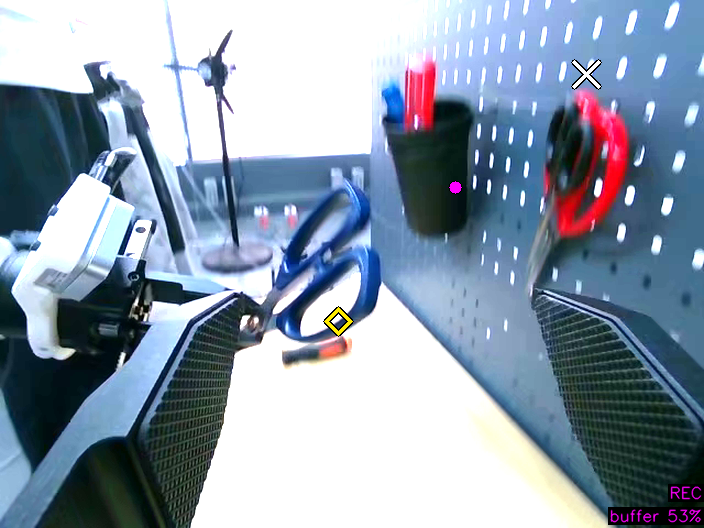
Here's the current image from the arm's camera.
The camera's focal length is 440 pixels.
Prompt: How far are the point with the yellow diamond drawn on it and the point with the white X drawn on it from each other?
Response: 22.4 cm

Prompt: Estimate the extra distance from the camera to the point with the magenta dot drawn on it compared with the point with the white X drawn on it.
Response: 12.0 cm

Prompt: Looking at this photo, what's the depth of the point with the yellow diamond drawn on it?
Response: 18.9 cm

